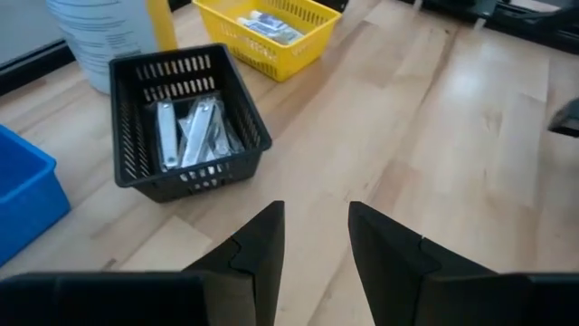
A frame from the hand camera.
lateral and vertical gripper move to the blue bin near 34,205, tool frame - Left by 19.3 centimeters, down by 4.1 centimeters.
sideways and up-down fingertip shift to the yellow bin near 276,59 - Left by 2.8 centimeters, up by 5.5 centimeters.
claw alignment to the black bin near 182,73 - Left by 12.6 centimeters, up by 4.1 centimeters.
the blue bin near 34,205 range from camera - 20.5 centimeters.
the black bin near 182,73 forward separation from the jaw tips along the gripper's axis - 22.4 centimeters.
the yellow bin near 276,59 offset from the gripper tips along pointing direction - 24.9 centimeters.
